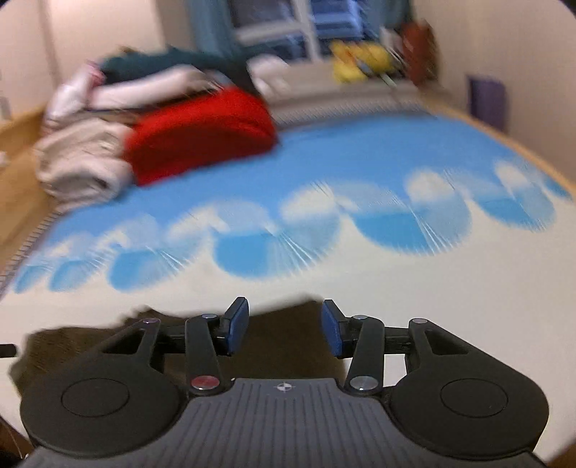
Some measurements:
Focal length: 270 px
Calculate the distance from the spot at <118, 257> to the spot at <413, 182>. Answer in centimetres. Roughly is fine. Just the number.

78

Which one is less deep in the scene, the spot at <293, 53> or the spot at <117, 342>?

spot at <117, 342>

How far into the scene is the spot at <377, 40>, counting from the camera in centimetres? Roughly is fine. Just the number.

138

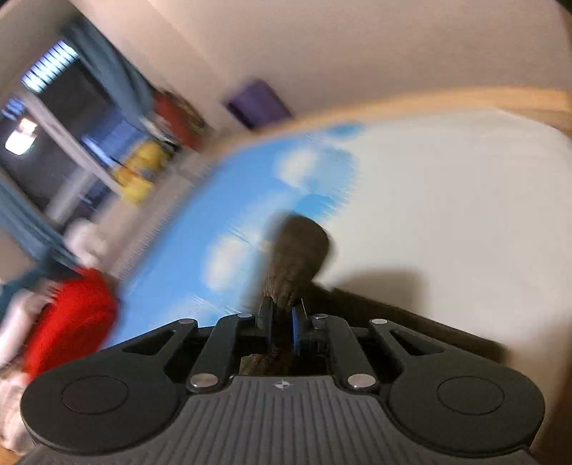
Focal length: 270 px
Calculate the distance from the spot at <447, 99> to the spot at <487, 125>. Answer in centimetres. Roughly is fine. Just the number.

12

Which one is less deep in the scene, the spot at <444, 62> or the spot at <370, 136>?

spot at <370, 136>

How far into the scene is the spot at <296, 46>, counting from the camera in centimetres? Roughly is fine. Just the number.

87

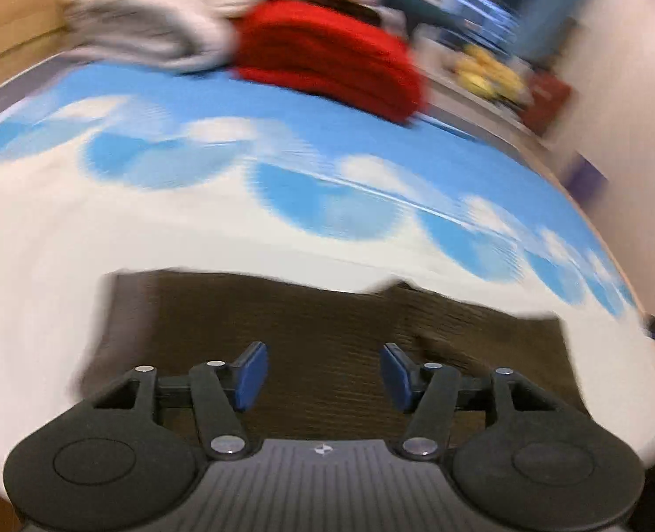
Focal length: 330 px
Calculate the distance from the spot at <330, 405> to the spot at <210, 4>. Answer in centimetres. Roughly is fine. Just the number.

94

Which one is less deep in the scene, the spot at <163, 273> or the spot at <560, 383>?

spot at <163, 273>

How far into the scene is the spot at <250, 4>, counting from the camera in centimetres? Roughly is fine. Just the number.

65

